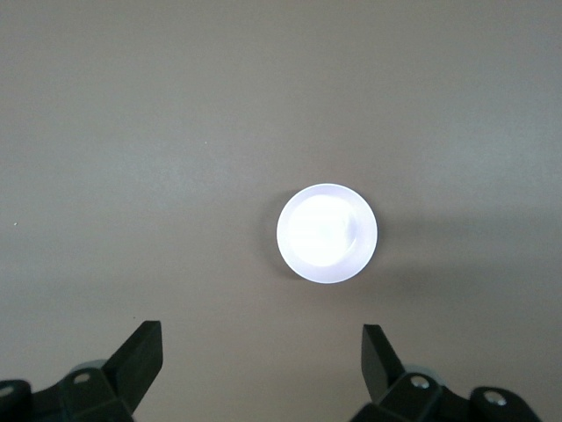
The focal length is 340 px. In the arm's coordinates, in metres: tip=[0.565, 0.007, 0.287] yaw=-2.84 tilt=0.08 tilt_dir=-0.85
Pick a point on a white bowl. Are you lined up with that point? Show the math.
White bowl: pixel (327, 226)
Spot straight below the gripper: (283, 258)
Offset right in the picture ≈ 0.057 m
Offset up in the picture ≈ 0.042 m
Picture right, in the arm's axes = (cos(yaw), sin(yaw)) = (cos(-2.84), sin(-2.84)) = (-0.955, -0.297)
Picture up, in the arm's axes = (-sin(yaw), cos(yaw)) = (0.297, -0.955)
Move = offset right × picture right + offset up × picture up = 0.057 × (-0.955, -0.297) + 0.042 × (0.297, -0.955) = (-0.042, -0.057) m
Target = tip + move = (0.565, 0.007) + (-0.042, -0.057) = (0.523, -0.050) m
Length of the move = √((-0.042)² + (-0.057)²) = 0.071 m
Lined up (within 0.02 m)? 0.071 ≥ 0.02, so no
